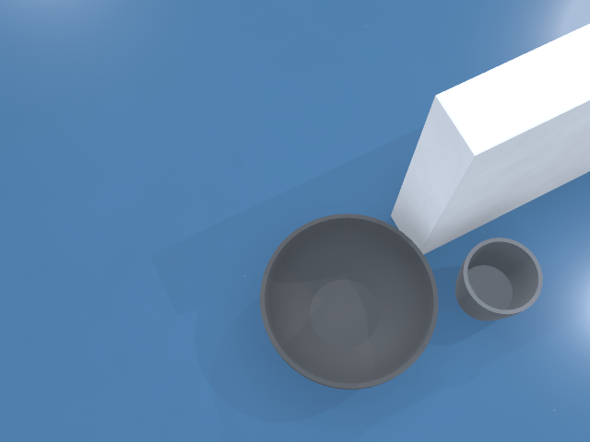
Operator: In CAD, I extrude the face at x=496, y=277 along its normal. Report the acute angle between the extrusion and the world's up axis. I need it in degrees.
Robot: 0 degrees
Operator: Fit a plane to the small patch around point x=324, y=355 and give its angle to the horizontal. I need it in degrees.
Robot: 37 degrees
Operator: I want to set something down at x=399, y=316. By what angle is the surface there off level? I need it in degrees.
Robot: 42 degrees
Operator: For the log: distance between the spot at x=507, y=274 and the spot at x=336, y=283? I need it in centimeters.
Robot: 11 cm
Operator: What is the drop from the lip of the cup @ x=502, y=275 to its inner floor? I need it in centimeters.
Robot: 4 cm
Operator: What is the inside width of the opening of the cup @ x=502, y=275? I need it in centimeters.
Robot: 4 cm
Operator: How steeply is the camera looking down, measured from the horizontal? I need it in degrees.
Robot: 71 degrees
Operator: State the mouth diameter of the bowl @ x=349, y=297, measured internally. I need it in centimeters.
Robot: 10 cm
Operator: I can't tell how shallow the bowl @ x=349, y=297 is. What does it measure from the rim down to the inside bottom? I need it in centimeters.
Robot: 4 cm
